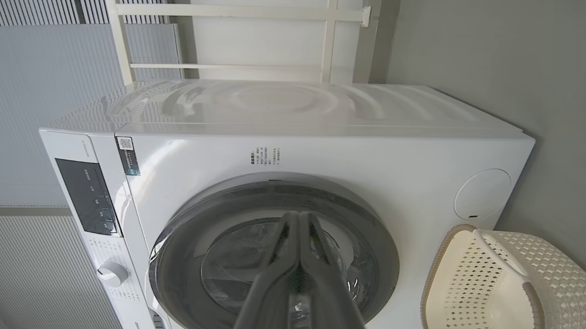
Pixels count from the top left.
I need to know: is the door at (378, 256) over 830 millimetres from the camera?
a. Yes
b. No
b
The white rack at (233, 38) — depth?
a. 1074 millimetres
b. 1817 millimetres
a
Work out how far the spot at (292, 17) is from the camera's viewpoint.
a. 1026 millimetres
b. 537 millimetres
a
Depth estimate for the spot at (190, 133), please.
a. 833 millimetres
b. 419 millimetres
b
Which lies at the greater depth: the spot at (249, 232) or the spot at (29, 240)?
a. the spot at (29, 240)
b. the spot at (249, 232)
a
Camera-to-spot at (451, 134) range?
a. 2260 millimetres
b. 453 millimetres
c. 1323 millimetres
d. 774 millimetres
b
